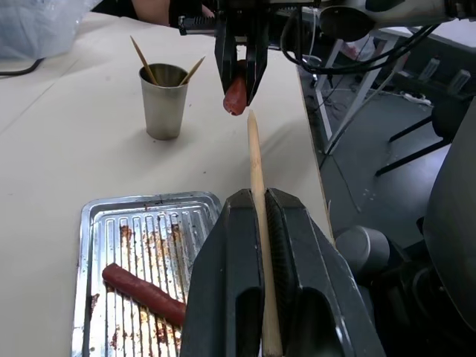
<question>how long is the thing, the grey metal cup at [164, 100]
I need it in millimetres. Return JSON.</question>
<answer>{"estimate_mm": 97}</answer>
<question>Determine whether the grey metal cup at [164, 100] is wider than 80 mm. Return JSON.</question>
<answer>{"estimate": false}</answer>
<question>Can you estimate how far the red-brown sausage at [141, 290] is from the grey metal cup at [164, 100]? I need it in millimetres. Return JSON.</question>
<answer>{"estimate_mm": 223}</answer>
<question>Can you tell how far the wooden skewer at [270, 334] is from the camera? I need it in millimetres. Return JSON.</question>
<answer>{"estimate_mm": 66}</answer>
